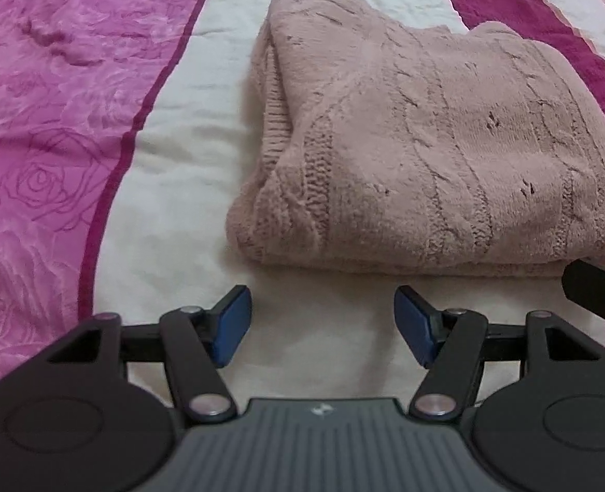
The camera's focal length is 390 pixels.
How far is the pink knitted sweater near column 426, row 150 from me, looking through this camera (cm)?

16.2

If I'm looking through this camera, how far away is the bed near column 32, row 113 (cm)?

21.2

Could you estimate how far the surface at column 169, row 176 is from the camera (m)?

0.191

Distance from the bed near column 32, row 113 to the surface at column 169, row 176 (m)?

0.136

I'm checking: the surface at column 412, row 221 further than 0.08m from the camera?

yes

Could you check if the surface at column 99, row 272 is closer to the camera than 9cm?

no

